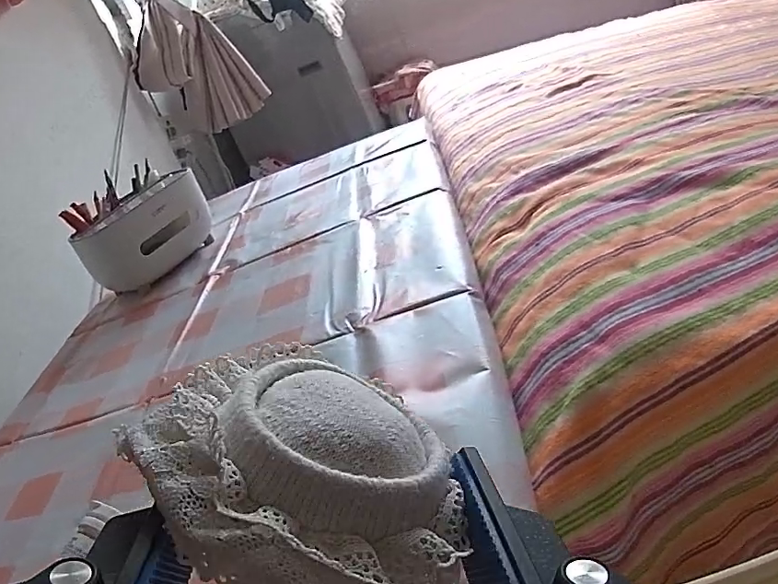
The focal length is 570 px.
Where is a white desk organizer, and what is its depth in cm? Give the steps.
Location: (158, 224)
Endpoints: (89, 273), (204, 198)
Size in the image = √((204 − 89)² + (273 − 198)²) = 137 px
True size ≈ 20.5 cm
Depth = focal length × true size / size in the image = 570 × 20.5 / 137 = 85.3 cm
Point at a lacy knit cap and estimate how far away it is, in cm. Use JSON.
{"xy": [296, 482], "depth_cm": 9.1}
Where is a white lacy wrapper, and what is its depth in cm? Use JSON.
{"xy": [281, 566], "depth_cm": 8.5}
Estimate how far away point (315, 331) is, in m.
0.48
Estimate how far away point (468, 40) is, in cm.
236.4
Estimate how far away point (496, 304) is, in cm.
44.2
